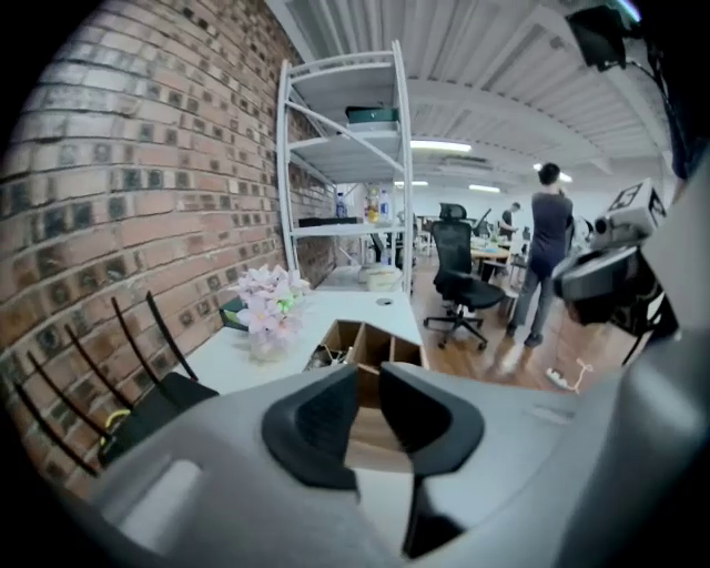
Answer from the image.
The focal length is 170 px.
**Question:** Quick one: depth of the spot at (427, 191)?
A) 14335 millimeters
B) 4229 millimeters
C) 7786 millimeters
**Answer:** B) 4229 millimeters

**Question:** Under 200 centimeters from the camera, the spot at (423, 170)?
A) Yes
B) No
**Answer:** B) No

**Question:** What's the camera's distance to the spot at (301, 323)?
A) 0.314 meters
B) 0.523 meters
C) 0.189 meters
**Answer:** A) 0.314 meters

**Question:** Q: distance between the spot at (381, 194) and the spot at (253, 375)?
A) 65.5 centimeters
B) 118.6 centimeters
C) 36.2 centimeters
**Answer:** B) 118.6 centimeters

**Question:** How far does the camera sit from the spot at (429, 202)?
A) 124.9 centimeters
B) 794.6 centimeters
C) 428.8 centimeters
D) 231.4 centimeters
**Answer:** C) 428.8 centimeters

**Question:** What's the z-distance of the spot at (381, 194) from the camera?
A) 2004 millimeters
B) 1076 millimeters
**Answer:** B) 1076 millimeters

